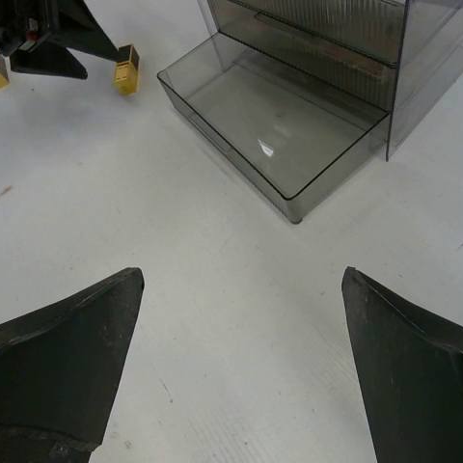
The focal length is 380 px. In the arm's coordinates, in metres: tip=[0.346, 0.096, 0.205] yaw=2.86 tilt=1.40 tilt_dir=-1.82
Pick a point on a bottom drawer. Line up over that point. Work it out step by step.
Bottom drawer: at (290, 130)
Spot straight below the gripper: (292, 367)
Error right in the image ~ 0.009 m
Error up in the image ~ 0.253 m
Image right, in the arm's axes = (cos(yaw), sin(yaw)) = (cos(2.86), sin(2.86)) = (-0.961, 0.278)
Image up, in the arm's axes = (-sin(yaw), cos(yaw)) = (-0.278, -0.961)
Move = error right * image right + error up * image up = 0.009 * (-0.961, 0.278) + 0.253 * (-0.278, -0.961) = (-0.079, -0.241) m
Target = tip + move = (0.346, 0.096) + (-0.079, -0.241) = (0.267, -0.145) m
Distance to move = sqrt((-0.079)**2 + (-0.241)**2) = 0.254 m
Lined up before the move (within 0.02 m)? 0.254 >= 0.02, so no
